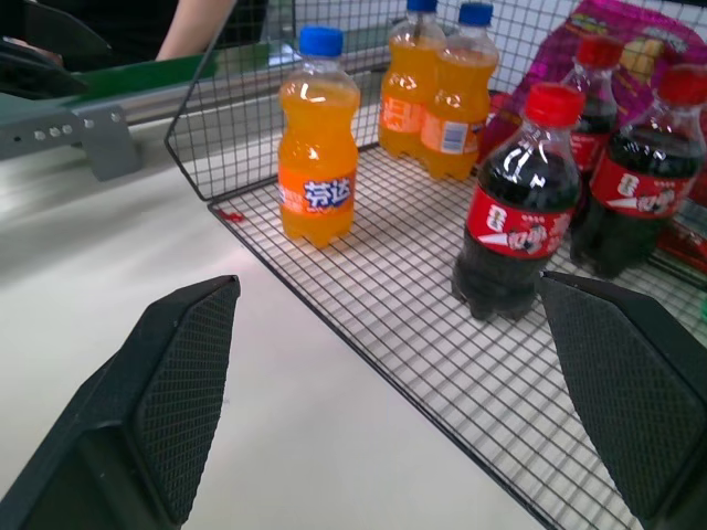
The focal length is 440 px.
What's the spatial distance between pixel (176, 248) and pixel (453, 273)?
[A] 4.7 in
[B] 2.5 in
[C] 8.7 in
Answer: [C]
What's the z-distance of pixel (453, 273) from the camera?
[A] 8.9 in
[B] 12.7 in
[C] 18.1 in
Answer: [B]
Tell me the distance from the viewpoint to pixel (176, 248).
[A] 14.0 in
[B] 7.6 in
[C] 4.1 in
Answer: [A]
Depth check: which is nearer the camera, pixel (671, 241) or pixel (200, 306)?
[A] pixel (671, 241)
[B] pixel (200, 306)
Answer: [B]
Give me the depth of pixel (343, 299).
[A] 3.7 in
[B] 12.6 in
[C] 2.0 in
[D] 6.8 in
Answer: [B]
